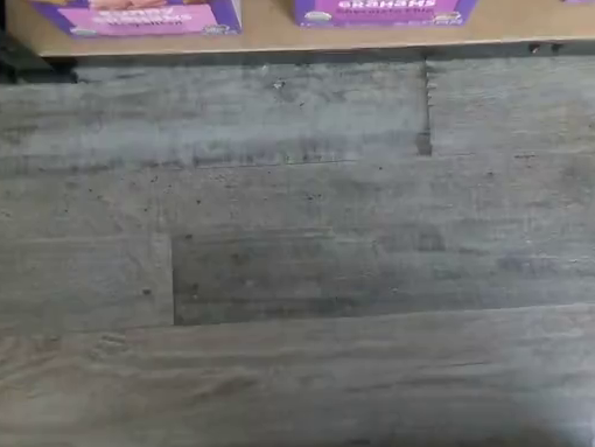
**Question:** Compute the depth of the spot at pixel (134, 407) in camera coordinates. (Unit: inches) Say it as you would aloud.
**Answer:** Twenty-five inches.

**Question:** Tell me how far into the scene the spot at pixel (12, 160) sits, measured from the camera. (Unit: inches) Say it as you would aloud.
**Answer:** Twenty-six inches.

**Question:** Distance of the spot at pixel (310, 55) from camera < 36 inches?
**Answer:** Yes.

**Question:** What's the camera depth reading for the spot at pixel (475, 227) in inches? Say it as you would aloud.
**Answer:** Twenty-five inches.

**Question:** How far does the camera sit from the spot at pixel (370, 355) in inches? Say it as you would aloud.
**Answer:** Twenty-five inches.

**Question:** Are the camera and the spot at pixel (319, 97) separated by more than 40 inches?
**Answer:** No.

